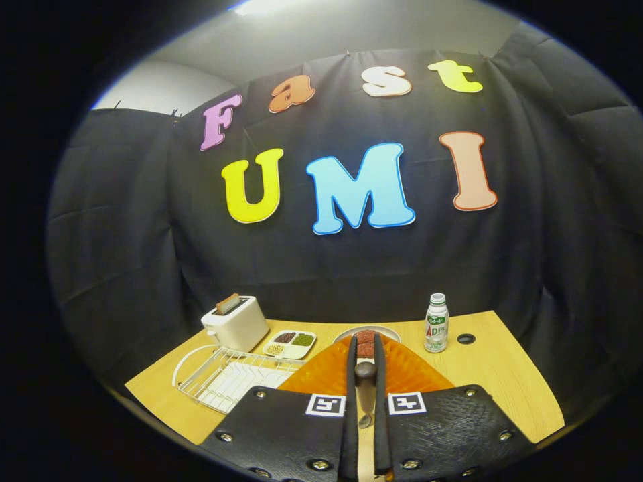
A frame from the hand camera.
[request] Please tell me the depth of the point at [378, 261] as seen from the camera. Answer in centimetres.
[reply] Approximately 67.6 cm
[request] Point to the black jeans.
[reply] Not in frame
[request] camera to the white toaster distance pls
Answer in centimetres.
[reply] Approximately 59.9 cm
[request] Quick one: depth of the point at [522, 244] (centimetres)?
[reply] Approximately 50.3 cm
[request] Find the small bottle and give the pixel.
[reply] [437, 323]
[request] Give a pixel on the small divided tray, and its distance along the optical axis in centimetres.
[reply] [291, 343], 62.3 cm
[request] Check whether the camera can see a wooden table. Answer yes or no.
[reply] Yes
